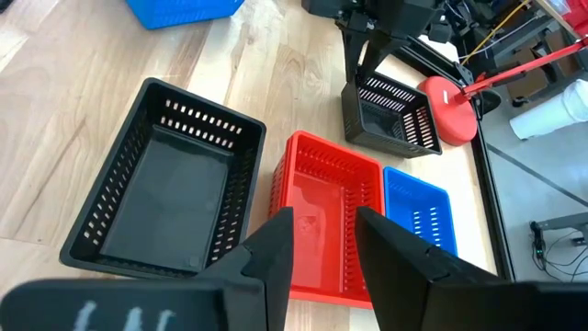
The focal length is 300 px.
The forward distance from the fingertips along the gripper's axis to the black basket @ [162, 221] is 130 mm.
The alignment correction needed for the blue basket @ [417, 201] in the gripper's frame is 152 mm to the right and 129 mm down.
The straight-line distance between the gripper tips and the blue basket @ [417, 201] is 329 mm.
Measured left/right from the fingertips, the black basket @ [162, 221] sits 128 mm to the left.
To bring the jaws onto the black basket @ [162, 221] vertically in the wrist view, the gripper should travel 80 mm down.
